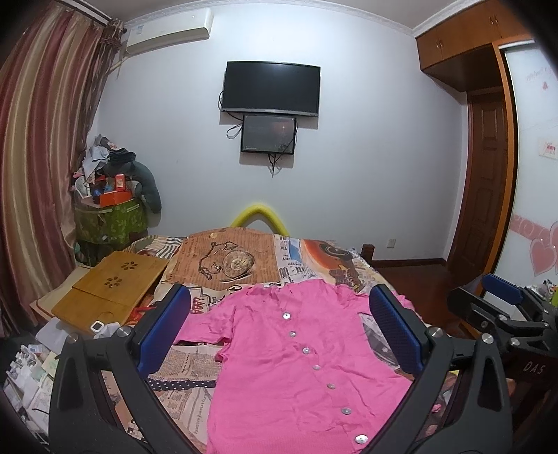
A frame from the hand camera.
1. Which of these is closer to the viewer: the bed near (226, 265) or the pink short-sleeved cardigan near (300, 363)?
The pink short-sleeved cardigan, I think.
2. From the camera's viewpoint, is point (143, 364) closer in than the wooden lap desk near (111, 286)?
yes
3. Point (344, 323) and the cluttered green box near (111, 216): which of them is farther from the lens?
The cluttered green box near (111, 216) sits farther back.
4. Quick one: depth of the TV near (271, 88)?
Estimated at 134.8 centimeters.
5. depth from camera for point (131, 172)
It's roughly 131.8 centimeters from the lens.
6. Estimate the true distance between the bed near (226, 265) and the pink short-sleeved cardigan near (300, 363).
The distance is about 54.0 centimeters.
